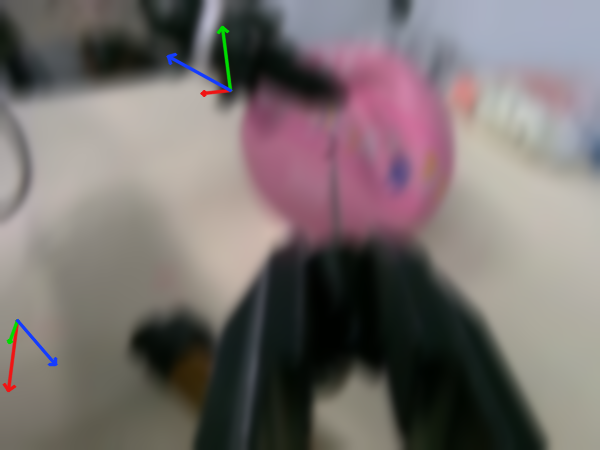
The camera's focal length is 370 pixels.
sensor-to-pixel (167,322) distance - 9.7in
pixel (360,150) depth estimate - 10.2in
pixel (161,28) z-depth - 10.5in
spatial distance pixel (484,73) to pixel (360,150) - 16.7in
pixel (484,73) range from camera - 22.0in
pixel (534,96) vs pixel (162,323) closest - pixel (162,323)
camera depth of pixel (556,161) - 17.6in
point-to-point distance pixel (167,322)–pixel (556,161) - 18.7in
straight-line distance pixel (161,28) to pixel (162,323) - 8.3in
